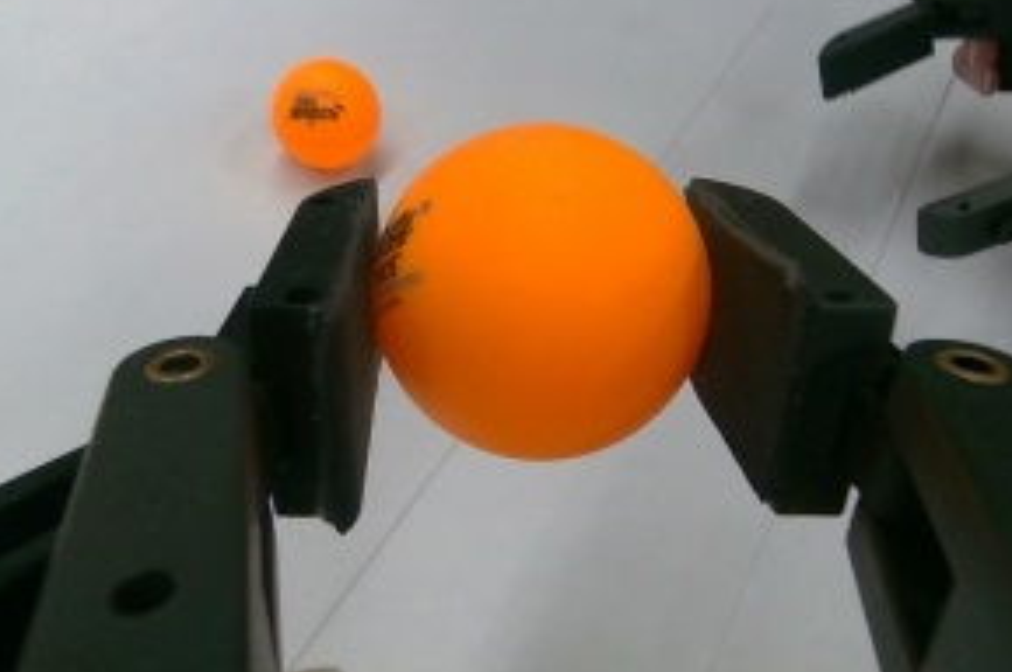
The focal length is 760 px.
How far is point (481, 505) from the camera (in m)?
0.221
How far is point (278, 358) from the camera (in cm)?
8.0
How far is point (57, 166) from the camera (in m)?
0.282
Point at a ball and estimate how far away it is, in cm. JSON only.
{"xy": [327, 99], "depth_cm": 26.5}
